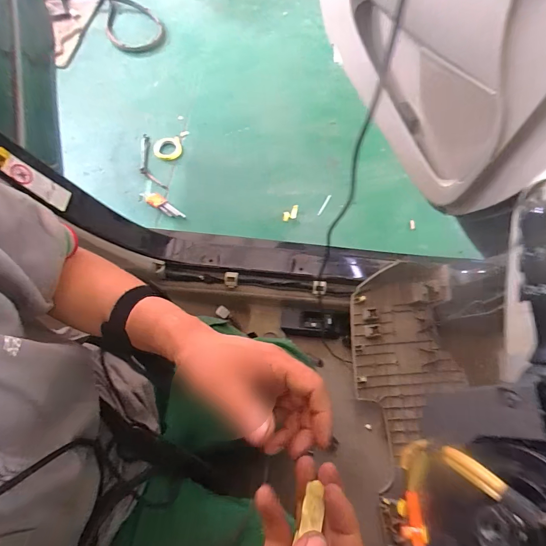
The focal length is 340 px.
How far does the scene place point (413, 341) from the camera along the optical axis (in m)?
0.758

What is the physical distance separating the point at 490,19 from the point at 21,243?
0.734 metres

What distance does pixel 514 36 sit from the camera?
52.8cm

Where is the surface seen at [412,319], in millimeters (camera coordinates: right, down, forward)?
(324, 109, 763)

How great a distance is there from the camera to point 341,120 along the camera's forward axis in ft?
4.723

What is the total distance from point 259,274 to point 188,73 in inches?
47.05

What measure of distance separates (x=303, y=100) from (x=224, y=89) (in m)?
0.342

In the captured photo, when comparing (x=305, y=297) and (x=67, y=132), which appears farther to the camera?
(x=67, y=132)

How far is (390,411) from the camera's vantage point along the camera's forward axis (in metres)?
0.729

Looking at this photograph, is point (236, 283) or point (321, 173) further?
point (321, 173)

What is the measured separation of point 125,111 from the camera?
4.876 feet

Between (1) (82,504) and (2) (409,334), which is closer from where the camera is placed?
(1) (82,504)

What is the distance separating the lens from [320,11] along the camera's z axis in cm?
167.4

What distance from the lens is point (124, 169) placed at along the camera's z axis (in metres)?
1.360

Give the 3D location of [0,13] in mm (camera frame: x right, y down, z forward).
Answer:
(-1130, -1076, 1542)

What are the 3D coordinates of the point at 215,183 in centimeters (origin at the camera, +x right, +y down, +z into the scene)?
(-21.4, -33.4, 131.6)

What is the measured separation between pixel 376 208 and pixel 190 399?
0.996m

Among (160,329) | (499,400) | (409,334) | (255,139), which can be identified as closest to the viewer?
(499,400)

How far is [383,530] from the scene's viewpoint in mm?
673

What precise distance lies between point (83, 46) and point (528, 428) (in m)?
2.039

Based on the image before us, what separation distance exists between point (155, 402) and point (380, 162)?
1.187 metres

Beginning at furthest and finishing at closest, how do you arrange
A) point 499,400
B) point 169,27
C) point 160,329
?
point 169,27, point 160,329, point 499,400

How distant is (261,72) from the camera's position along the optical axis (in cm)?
153.2
